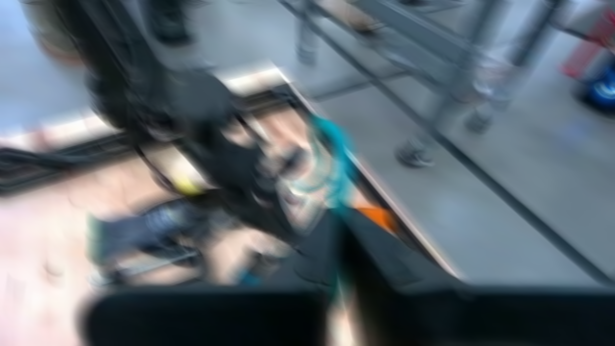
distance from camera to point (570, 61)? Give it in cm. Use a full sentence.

The range from the camera to point (570, 61) is 254.0 centimeters.

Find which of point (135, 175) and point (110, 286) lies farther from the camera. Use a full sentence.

Measured from the camera, the farther of point (135, 175) and point (110, 286) is point (135, 175).

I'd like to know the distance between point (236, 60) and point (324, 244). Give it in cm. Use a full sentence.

The Euclidean distance from point (236, 60) to point (324, 244) measures 254.3 centimeters.

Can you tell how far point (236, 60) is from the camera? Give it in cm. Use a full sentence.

From the lens, point (236, 60) is about 240.1 centimeters away.

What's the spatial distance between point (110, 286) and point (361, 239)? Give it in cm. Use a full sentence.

distance from point (110, 286) to point (361, 239) is roughly 52.8 centimeters

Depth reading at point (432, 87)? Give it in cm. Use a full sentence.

Looking through the camera, point (432, 87) is about 145.9 centimeters away.

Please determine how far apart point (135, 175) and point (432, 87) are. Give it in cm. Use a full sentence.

From point (135, 175) to point (432, 87) it is 131.8 centimeters.

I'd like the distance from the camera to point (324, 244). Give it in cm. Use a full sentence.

From where the picture was taken, point (324, 244) is about 7.5 centimeters away.

